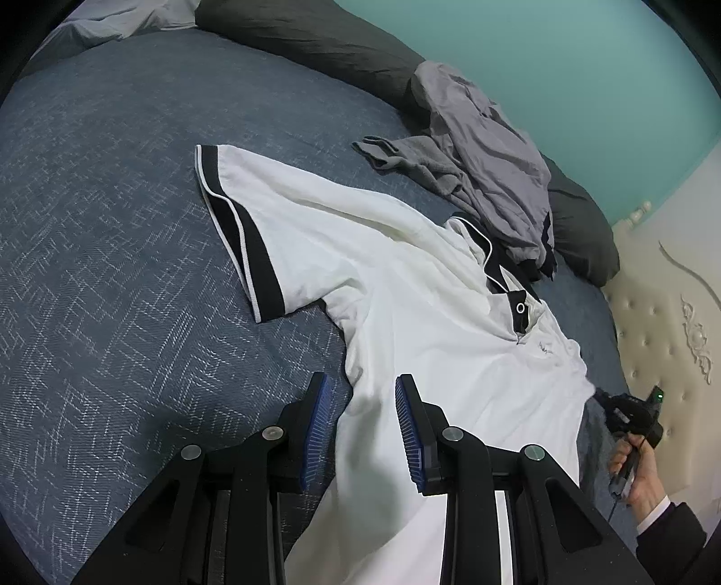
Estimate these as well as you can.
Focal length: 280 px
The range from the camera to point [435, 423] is 8.4 cm.
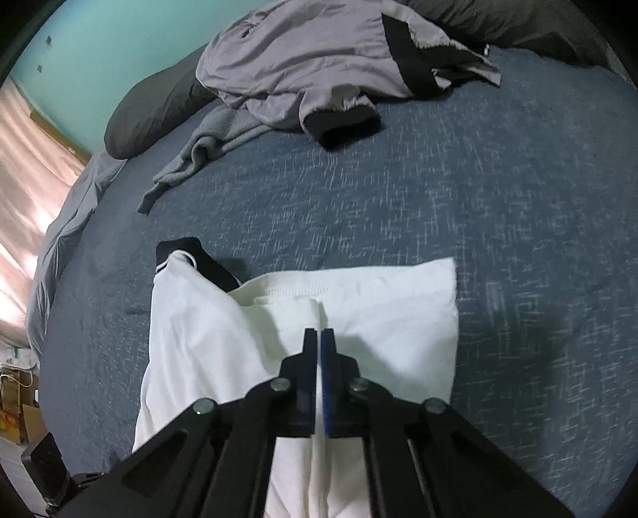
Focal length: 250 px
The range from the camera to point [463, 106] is 18.9 cm.
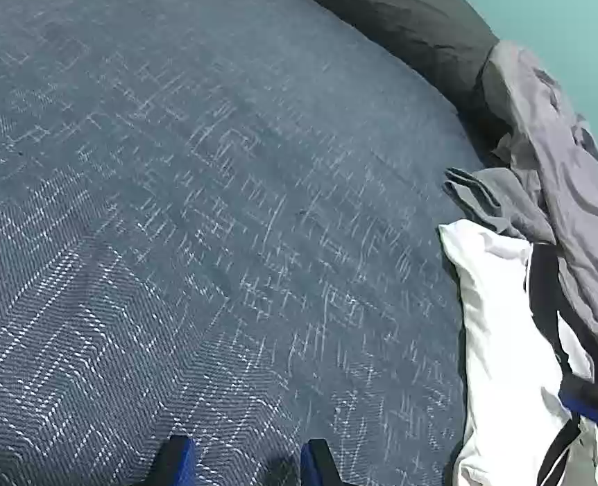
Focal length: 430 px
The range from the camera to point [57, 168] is 13.3 cm.
